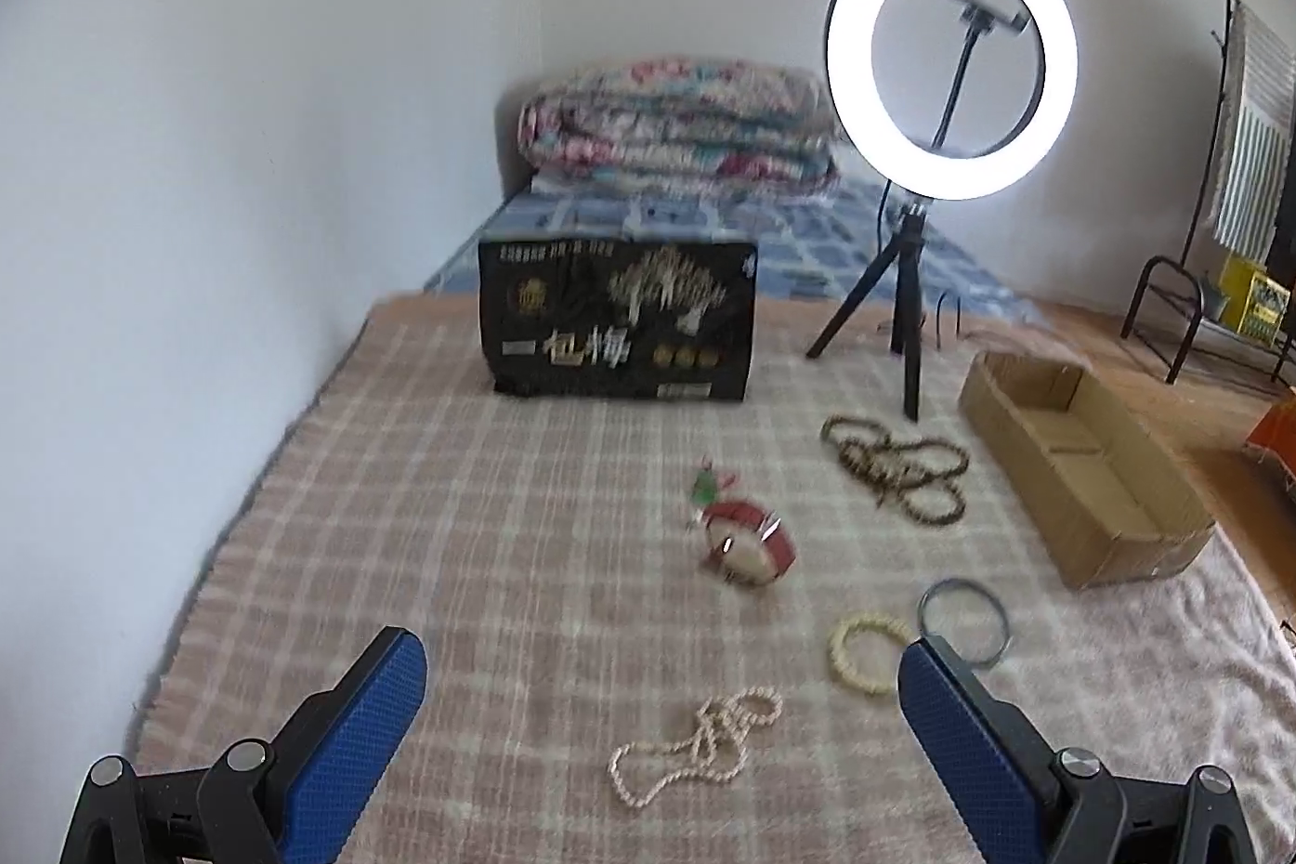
**Question:** Which is narrower when measured in real life, the red watch located at x=749, y=543 or the black snack bag located at x=573, y=317?
**Answer:** red watch

**Question:** For the red watch located at x=749, y=543 to end up at the cardboard box located at x=1110, y=502, does it shift right or left?
**Answer:** right

**Question:** Which way, left or right, should the tripod located at x=909, y=317 be dragged across the image to reach the cardboard box located at x=1110, y=502?
**Answer:** right

**Question:** Destination is the tripod located at x=909, y=317. Moving the red watch located at x=749, y=543 there: closer to the camera or farther from the camera?
**Answer:** farther

**Question:** Taking the black snack bag located at x=573, y=317 as the fixed target, in which direction, right or left, must the cardboard box located at x=1110, y=502 travel within the frame?
**Answer:** left

**Question:** Picture-wise, is the tripod located at x=909, y=317 up or down from the cardboard box located at x=1110, y=502?
**Answer:** up

**Question:** Is the black snack bag located at x=573, y=317 down or up from the cardboard box located at x=1110, y=502, going by the image?
**Answer:** up

**Question:** Assuming the red watch located at x=749, y=543 stays put, should the black snack bag located at x=573, y=317 be carried down or up in the picture to reach it?
**Answer:** down

